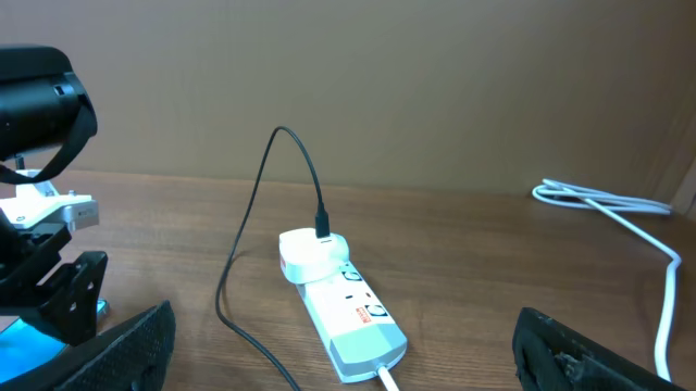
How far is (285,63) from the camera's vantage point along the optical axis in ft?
1.871

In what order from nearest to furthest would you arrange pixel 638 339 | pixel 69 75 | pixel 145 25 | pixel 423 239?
pixel 69 75 → pixel 638 339 → pixel 423 239 → pixel 145 25

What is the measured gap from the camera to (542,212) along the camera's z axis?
58.3 centimetres

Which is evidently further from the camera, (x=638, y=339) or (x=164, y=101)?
(x=164, y=101)

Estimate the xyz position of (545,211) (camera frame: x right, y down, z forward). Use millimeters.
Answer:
(337, 28, 588)

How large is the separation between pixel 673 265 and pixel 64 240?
0.668 m

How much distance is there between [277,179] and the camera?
659 mm

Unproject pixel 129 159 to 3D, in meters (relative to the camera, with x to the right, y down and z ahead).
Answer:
(-0.400, -0.066, 0.653)

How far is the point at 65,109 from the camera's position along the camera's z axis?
24.1 cm

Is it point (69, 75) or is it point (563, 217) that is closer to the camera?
point (69, 75)

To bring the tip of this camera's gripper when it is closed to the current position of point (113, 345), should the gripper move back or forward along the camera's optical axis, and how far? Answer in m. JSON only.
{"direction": "back", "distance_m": 0.024}

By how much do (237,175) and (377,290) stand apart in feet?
1.265

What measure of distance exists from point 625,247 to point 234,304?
53.0 centimetres

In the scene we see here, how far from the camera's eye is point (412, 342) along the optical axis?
32.5cm

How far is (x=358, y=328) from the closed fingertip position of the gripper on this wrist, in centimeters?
22.5

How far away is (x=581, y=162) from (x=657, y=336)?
0.365m

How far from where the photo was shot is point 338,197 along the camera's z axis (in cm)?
60.2

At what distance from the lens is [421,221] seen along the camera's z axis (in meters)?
0.541

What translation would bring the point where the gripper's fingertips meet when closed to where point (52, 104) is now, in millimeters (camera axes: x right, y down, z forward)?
(-196, -95, 140)

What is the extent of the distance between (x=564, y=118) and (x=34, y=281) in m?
0.709

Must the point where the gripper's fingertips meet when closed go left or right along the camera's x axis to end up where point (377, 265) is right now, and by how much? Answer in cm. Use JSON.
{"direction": "right", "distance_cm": 4.1}

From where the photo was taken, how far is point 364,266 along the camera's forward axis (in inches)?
16.80

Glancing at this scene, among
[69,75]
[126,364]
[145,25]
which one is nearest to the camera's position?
[126,364]

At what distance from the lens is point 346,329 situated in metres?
0.303

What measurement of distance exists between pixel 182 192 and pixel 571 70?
26.24 inches

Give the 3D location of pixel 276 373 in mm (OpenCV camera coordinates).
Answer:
(-56, 147, 289)

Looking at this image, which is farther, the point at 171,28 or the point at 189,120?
the point at 189,120
